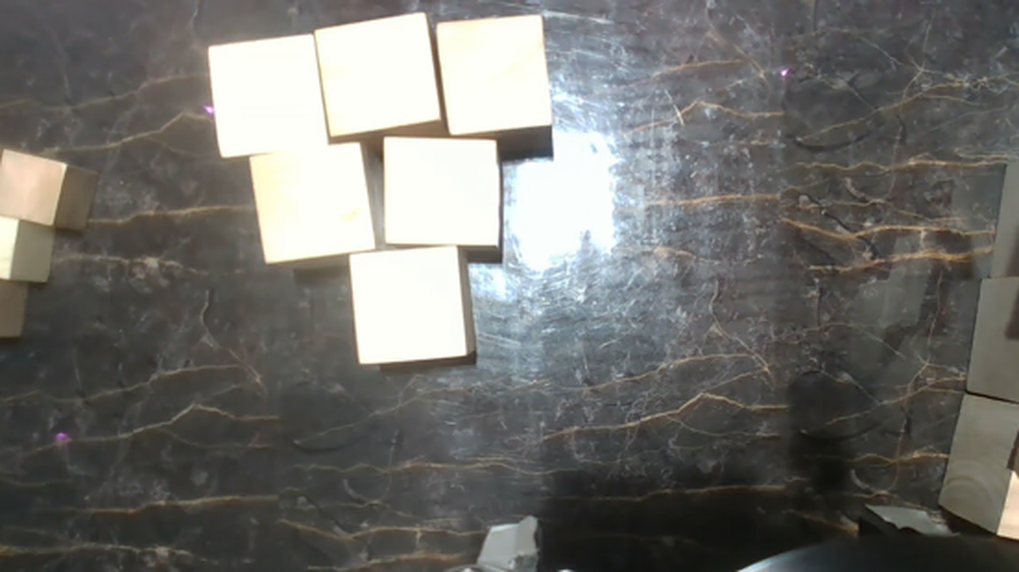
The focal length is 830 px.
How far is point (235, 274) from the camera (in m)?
0.424
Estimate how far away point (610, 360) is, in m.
0.424
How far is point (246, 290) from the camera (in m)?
0.424
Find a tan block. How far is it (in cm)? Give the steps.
Position in the image: (375, 54)
Edges: (324, 88), (435, 72)
Apparent size = sqrt((435 - 324)^2 + (88 - 72)^2) = 112 px
Actual size: about 5.0 cm
Depth = focal length * actual size / apparent size = 830 * 5.0 / 112 = 37.1 cm
